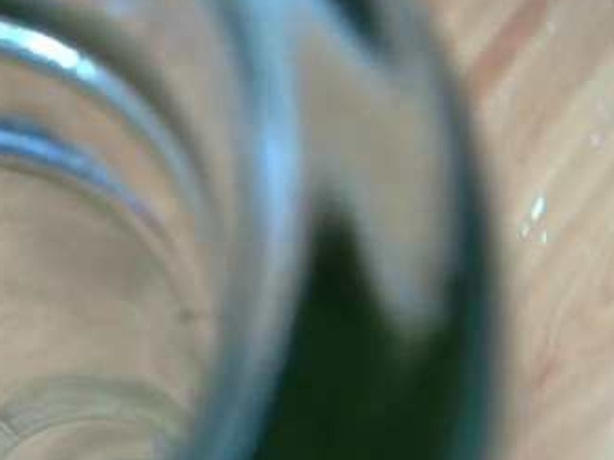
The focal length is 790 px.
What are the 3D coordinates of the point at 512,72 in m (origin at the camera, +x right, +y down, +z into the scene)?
(0.087, -0.068, 0.384)

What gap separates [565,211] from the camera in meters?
0.35

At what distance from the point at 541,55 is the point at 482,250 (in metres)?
0.09

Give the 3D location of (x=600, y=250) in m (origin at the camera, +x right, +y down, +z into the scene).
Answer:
(0.113, 0.009, 0.345)

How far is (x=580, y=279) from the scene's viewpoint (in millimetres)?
341

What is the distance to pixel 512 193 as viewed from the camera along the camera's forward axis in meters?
0.36

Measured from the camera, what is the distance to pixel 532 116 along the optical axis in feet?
1.23

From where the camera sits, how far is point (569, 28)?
389mm

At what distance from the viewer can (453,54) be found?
393 mm

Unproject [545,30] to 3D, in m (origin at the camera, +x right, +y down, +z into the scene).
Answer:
(0.102, -0.087, 0.391)

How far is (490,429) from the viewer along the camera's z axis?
1.065ft

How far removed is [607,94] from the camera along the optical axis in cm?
37.3

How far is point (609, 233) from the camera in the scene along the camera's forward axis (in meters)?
0.35
